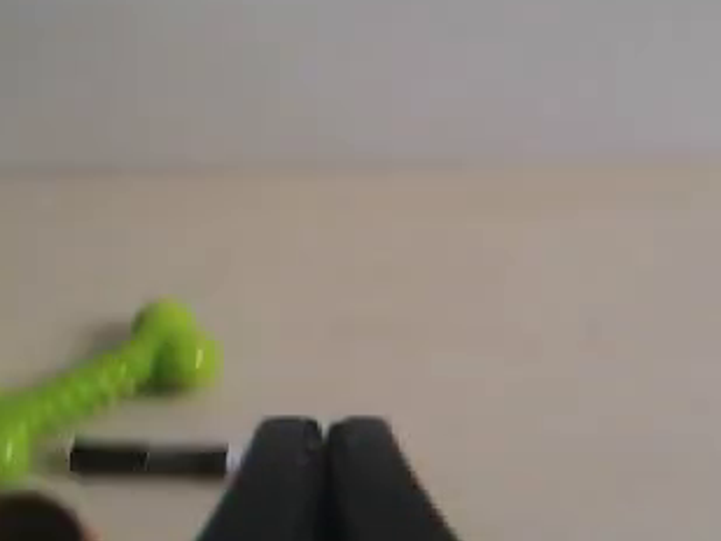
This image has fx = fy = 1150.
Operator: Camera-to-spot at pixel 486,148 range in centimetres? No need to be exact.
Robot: 71 cm.
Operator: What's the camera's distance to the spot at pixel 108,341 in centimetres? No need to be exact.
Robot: 63 cm.
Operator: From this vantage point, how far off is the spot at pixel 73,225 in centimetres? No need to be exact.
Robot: 70 cm.
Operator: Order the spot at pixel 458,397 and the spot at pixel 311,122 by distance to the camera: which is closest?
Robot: The spot at pixel 458,397.
